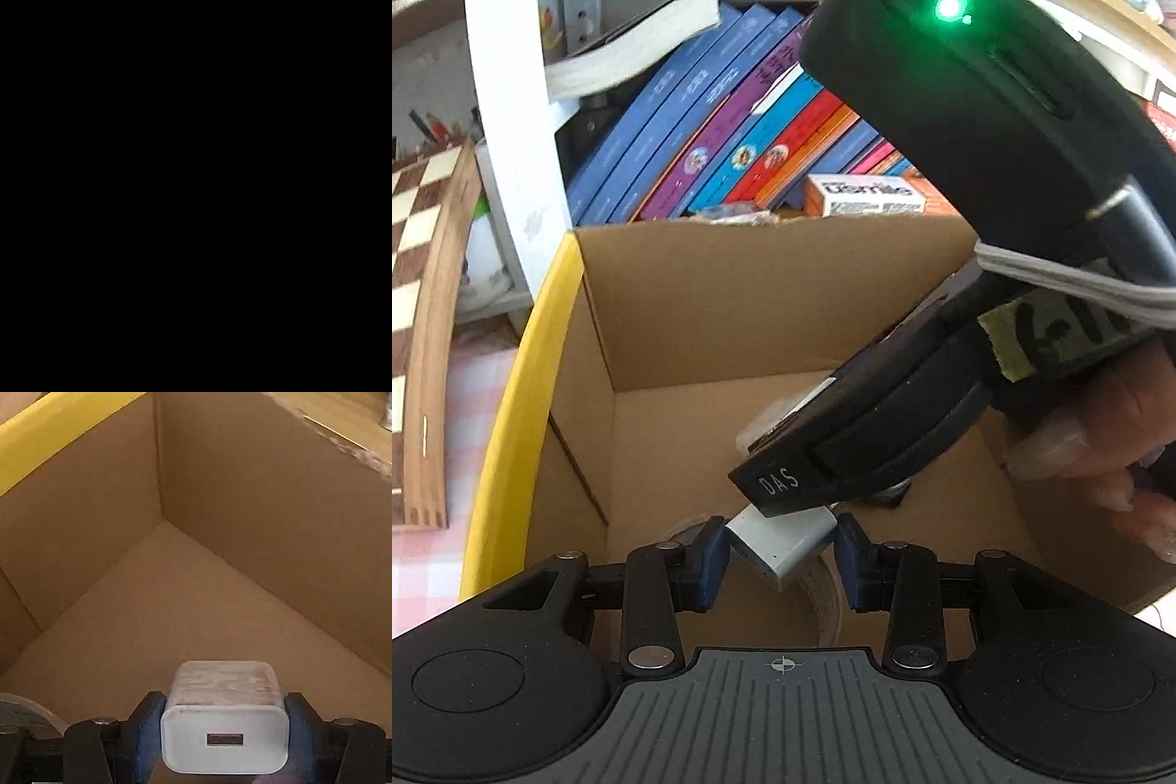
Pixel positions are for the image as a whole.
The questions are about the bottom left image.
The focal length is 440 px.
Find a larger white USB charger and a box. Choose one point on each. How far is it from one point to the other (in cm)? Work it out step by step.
Larger white USB charger: pixel (225, 721), depth: about 12.0 cm
Box: pixel (296, 513), depth: about 17.1 cm
Difference across the image: about 7.4 cm
Depth difference = 17.1 - 12.0 = 5.1 cm
Total distance = sqrt(difference across the image^2 + depth difference^2) = sqrt(7.4^2 + 5.1^2) = 9.0 cm
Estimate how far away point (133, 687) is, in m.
0.208
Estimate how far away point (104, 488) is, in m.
0.189
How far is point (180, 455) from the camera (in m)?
0.194
